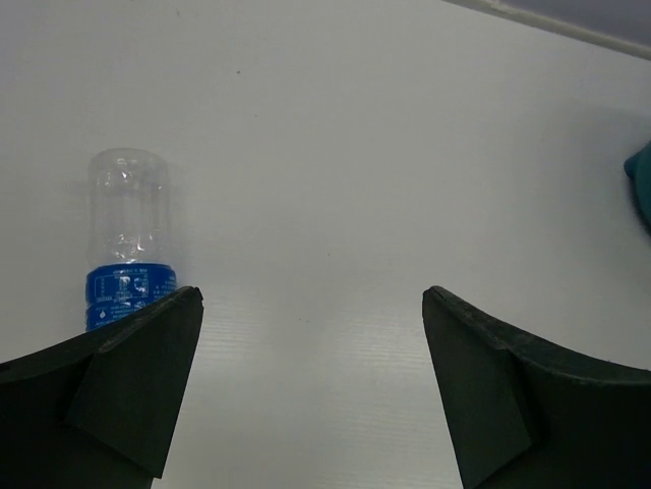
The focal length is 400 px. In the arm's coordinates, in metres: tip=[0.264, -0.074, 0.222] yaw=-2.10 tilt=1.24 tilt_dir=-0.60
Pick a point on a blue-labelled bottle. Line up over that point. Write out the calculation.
Blue-labelled bottle: at (132, 274)
Spot straight below the gripper: (270, 350)
Error right in the image: about -0.106 m
Error up in the image: about 0.046 m
Image right, in the arm's axes = (cos(yaw), sin(yaw)) = (cos(-2.10), sin(-2.10)) = (-0.505, -0.863)
Image up, in the arm's axes = (-sin(yaw), cos(yaw)) = (0.863, -0.505)
Move = error right * image right + error up * image up = -0.106 * (-0.505, -0.863) + 0.046 * (0.863, -0.505) = (0.093, 0.068) m
Goal = tip + move = (0.264, -0.074) + (0.093, 0.068) = (0.357, -0.006) m
Length of the move = sqrt(0.093^2 + 0.068^2) = 0.115 m
Lined up before moving (within 0.02 m)? 0.115 >= 0.02, so no
